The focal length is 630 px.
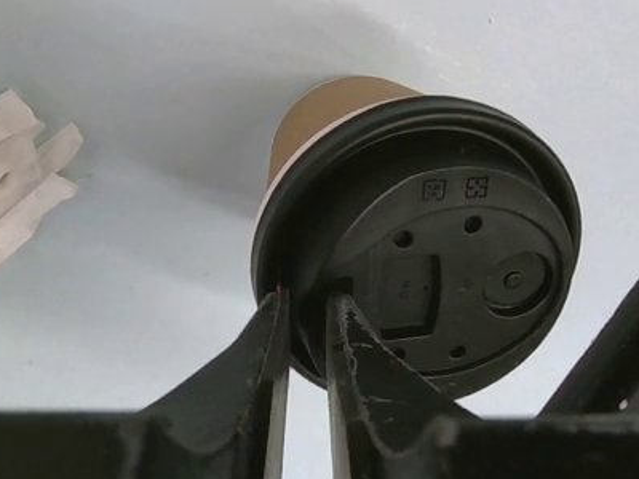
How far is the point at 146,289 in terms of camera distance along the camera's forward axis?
26.4 centimetres

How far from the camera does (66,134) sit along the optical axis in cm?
23.0

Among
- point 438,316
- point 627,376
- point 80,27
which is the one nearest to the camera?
point 438,316

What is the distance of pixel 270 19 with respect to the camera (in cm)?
22.4

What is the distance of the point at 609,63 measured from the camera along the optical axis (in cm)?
25.0

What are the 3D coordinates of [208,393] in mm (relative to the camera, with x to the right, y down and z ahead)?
(-16, 22, 88)

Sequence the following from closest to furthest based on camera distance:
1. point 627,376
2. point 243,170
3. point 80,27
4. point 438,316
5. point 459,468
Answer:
point 459,468, point 438,316, point 80,27, point 243,170, point 627,376

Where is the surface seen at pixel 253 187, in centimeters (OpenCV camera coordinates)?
(-2.7, -2.1, 25.1)

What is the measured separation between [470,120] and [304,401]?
0.190m

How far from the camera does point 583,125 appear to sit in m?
0.260

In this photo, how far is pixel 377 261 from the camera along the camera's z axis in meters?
0.150

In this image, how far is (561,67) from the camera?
0.247 m

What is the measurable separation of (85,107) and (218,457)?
0.203 m

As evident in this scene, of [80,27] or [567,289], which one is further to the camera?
[80,27]

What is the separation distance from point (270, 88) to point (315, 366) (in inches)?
4.57

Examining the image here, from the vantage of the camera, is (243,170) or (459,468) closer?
(459,468)

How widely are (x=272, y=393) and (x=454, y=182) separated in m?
0.068

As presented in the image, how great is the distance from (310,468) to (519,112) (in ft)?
0.664

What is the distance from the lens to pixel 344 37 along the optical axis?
0.231m

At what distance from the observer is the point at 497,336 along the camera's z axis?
16.7cm

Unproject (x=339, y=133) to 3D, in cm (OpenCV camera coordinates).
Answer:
(0.5, -2.5, 14.9)

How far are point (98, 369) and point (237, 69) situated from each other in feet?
0.483

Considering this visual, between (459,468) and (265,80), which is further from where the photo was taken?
(265,80)
